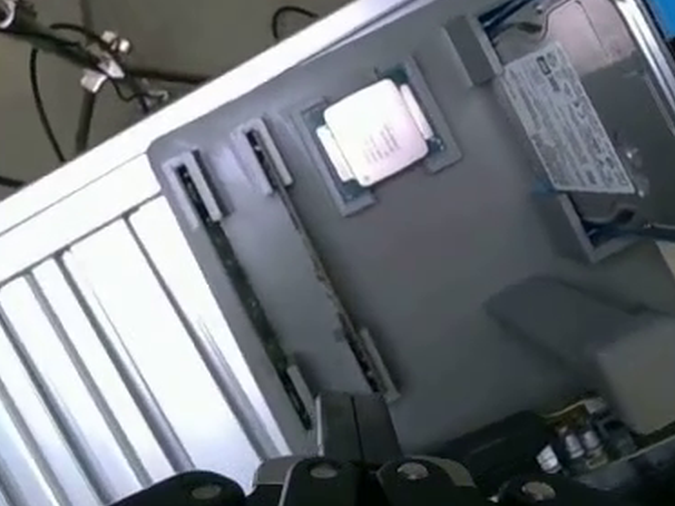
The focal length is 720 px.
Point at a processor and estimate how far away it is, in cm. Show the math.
Pixel: (378, 138)
Edge pixels: (327, 157), (421, 110)
Size in the image = √((421 − 327)² + (157 − 110)²) = 105 px
True size ≈ 5.0 cm
Depth = focal length × true size / size in the image = 720 × 5.0 / 105 = 34.3 cm
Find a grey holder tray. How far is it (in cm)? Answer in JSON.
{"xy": [478, 251], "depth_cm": 35.2}
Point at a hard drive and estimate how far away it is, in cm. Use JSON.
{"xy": [623, 131], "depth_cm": 24.5}
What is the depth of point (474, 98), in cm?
35.5
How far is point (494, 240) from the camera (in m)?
0.35
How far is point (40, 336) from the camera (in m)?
0.35
